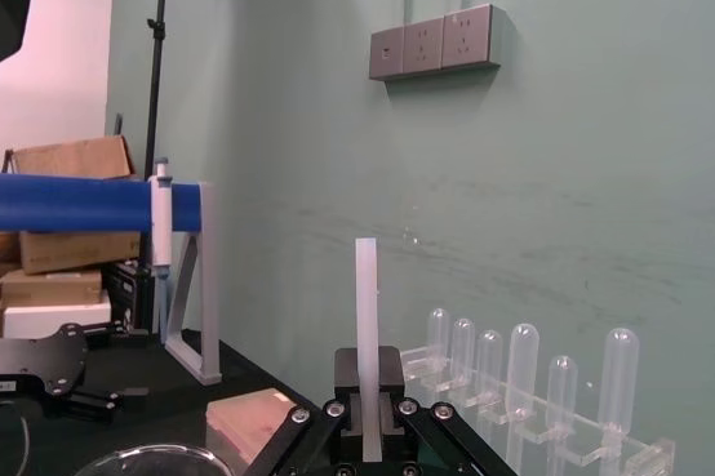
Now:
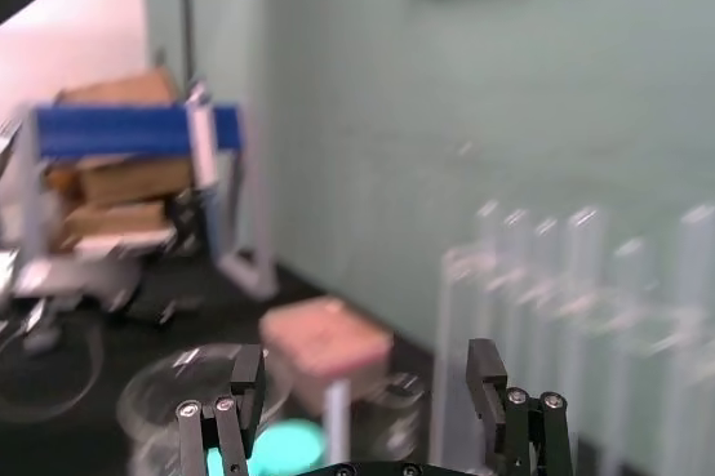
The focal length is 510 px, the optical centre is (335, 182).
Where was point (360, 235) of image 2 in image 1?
[308, 320]
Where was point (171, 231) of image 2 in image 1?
[107, 304]
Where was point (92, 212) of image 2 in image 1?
[23, 277]
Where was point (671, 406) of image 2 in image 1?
out of view
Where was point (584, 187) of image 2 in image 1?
[524, 287]
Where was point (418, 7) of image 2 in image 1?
[377, 106]
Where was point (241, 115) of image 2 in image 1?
[202, 196]
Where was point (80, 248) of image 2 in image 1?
[8, 316]
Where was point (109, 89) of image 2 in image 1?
[62, 153]
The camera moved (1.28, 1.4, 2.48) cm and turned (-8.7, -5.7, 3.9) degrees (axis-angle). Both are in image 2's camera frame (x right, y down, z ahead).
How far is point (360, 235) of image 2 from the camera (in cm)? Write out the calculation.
In image 1: (308, 320)
Lens distortion: small
With the camera's turn undone = (308, 320) rotated by (8.7, 5.7, -3.9) degrees = (365, 239)
Parallax in x = 365 − 360 = 5 px, too small to triangulate
Depth ≈ 114.6 cm
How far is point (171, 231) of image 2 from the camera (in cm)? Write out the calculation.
In image 1: (107, 304)
Lens distortion: small
With the camera's turn undone = (107, 304) rotated by (8.7, 5.7, -3.9) degrees = (176, 234)
Parallax in x = 176 − 171 = 5 px, too small to triangulate
Depth ≈ 179.9 cm
